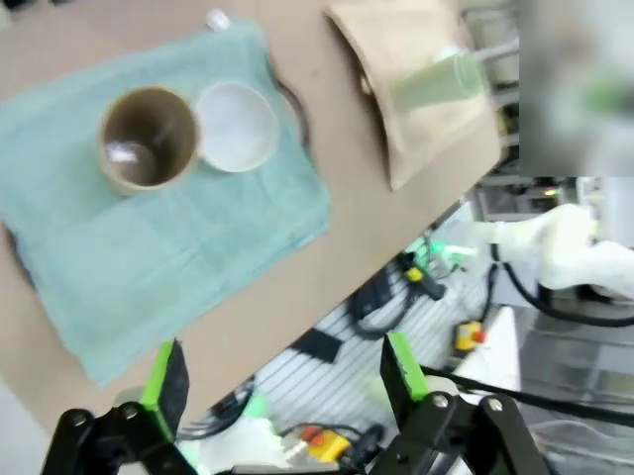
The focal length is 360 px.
The surface at [364, 108] is at a depth of 60.5 cm.
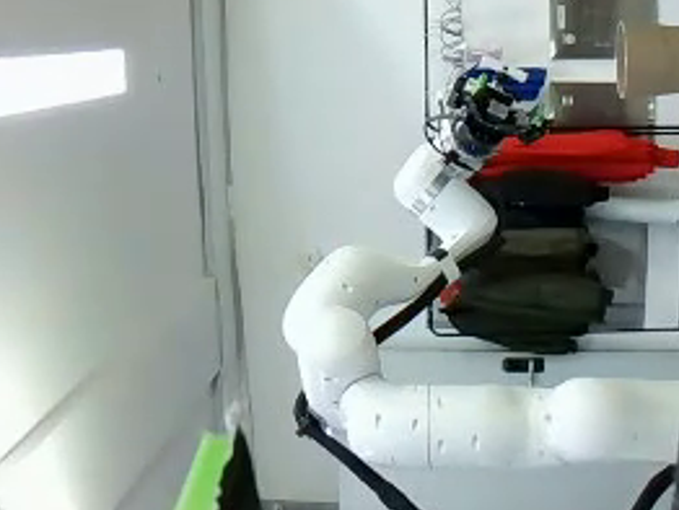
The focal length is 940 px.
The surface at [185, 299] is at a depth of 436.4 cm.
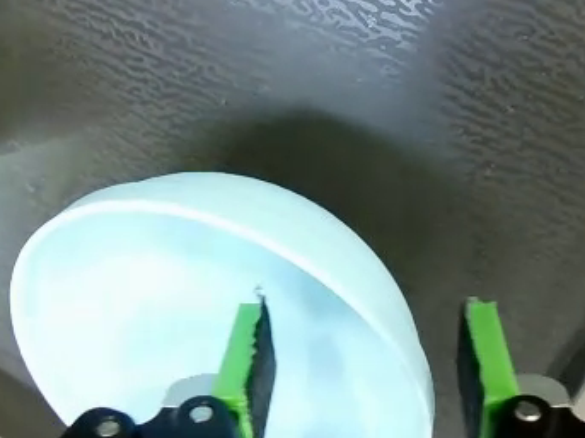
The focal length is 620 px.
The surface at [575, 343] is at a depth of 17.1 cm.
